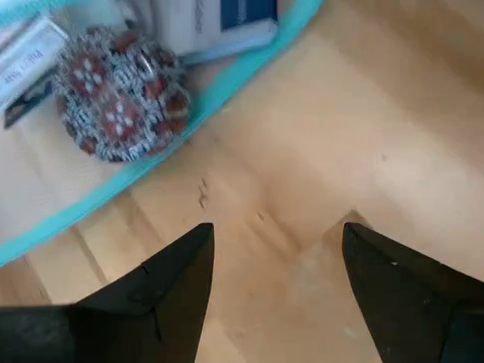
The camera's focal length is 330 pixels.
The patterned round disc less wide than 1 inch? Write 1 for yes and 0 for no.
0
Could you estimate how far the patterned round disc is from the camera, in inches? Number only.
5.8
